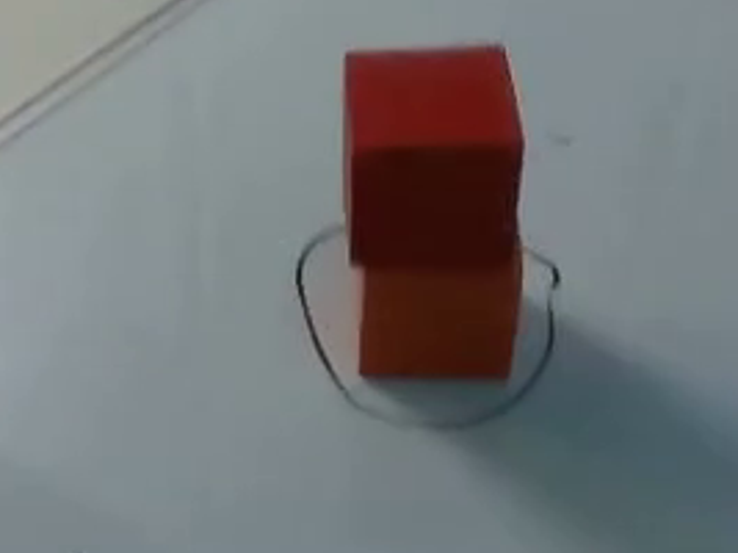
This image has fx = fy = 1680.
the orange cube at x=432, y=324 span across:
4.9 cm
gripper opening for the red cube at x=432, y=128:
4.9 cm
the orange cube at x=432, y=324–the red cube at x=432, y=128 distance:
7.0 cm
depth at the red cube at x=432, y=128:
48.4 cm
